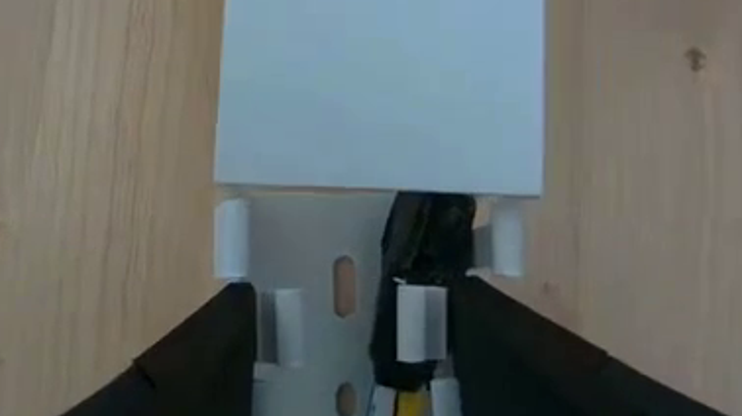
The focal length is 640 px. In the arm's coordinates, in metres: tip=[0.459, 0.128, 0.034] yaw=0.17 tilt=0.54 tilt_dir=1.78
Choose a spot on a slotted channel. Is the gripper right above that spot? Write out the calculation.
Slotted channel: pixel (340, 283)
Where the gripper would land: (345, 310)
Offset right in the picture ~ -0.001 m
Offset up in the picture ~ 0.004 m
Picture right, in the arm's axes = (cos(yaw), sin(yaw)) = (cos(0.17), sin(0.17)) = (0.986, 0.169)
Picture up, in the arm's axes = (-sin(yaw), cos(yaw)) = (-0.169, 0.986)
Move = offset right * picture right + offset up * picture up = -0.001 * (0.986, 0.169) + 0.004 * (-0.169, 0.986) = (-0.002, 0.004) m
Goal = tip + move = (0.459, 0.128) + (-0.002, 0.004) = (0.457, 0.132) m
Length of the move = sqrt((-0.002)**2 + 0.004**2) = 0.004 m
Lined up (within 0.02 m)? 0.004 < 0.02, so yes
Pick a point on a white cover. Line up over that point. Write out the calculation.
White cover: pixel (381, 18)
Where the gripper would land: (345, 310)
Offset right in the picture ~ 0.004 m
Offset up in the picture ~ 0.044 m
Picture right, in the arm's axes = (cos(yaw), sin(yaw)) = (cos(0.17), sin(0.17)) = (0.986, 0.169)
Picture up, in the arm's axes = (-sin(yaw), cos(yaw)) = (-0.169, 0.986)
Move = offset right * picture right + offset up * picture up = 0.004 * (0.986, 0.169) + 0.044 * (-0.169, 0.986) = (-0.003, 0.044) m
Goal = tip + move = (0.459, 0.128) + (-0.003, 0.044) = (0.456, 0.172) m
Length of the move = sqrt((-0.003)**2 + 0.044**2) = 0.044 m
Lined up already (within 0.02 m)? 0.044 >= 0.02, so no
